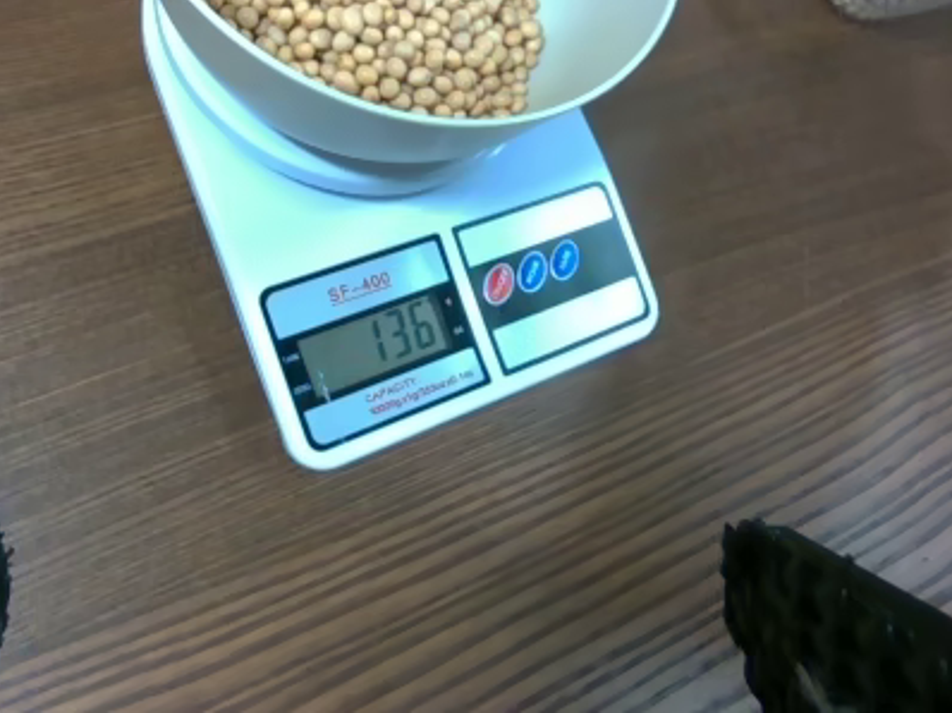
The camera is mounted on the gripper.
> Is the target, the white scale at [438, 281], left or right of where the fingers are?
right
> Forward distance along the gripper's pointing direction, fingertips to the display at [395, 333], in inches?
about 6.2in
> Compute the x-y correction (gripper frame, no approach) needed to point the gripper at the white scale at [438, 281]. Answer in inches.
0.8in right; 1.8in down
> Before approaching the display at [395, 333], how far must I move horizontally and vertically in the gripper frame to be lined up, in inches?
0.2in right; 2.3in down
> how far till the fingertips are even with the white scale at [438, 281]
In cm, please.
about 17.3cm
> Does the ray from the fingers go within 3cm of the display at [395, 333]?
nope
